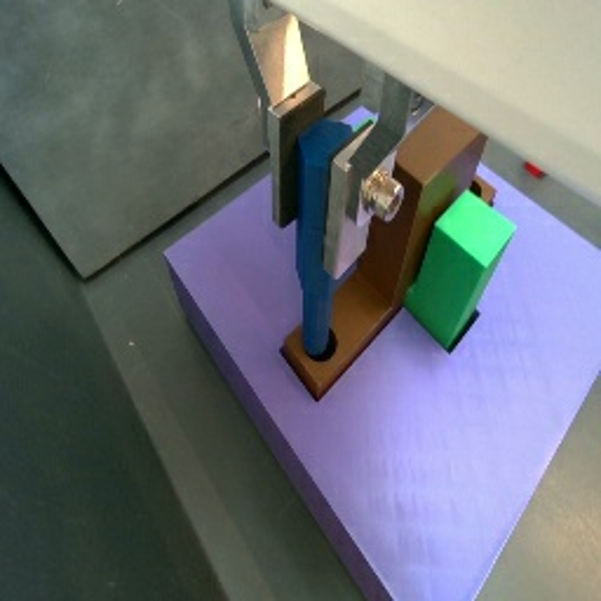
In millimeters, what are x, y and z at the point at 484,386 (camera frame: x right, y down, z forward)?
(109, 35, 207)

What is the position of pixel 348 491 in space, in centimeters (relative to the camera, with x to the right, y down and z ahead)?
(2.7, 7.1, 18.3)

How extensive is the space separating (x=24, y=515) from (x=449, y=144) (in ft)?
0.690

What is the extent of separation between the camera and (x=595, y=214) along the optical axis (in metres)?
0.344

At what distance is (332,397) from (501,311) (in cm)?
11.8

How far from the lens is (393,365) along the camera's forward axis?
0.701 ft

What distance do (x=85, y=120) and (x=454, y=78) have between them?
320 millimetres

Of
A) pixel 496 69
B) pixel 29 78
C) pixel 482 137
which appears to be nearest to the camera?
pixel 496 69

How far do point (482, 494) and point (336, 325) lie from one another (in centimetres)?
9.8

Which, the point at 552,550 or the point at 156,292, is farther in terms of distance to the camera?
the point at 156,292

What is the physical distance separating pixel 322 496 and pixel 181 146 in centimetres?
26.7

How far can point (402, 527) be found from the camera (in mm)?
175

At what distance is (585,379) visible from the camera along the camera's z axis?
208 mm

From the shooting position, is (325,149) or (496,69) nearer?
(496,69)

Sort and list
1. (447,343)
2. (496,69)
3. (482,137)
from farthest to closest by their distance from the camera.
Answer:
(447,343) > (482,137) > (496,69)

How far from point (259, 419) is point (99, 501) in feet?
0.305

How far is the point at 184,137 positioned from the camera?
13.39 inches

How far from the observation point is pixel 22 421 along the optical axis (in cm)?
15.3

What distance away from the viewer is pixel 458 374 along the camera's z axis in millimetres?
211

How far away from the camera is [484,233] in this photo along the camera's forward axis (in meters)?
0.185

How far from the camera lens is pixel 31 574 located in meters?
0.116

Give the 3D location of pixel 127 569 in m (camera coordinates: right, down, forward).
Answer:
(-0.071, 0.085, 0.155)
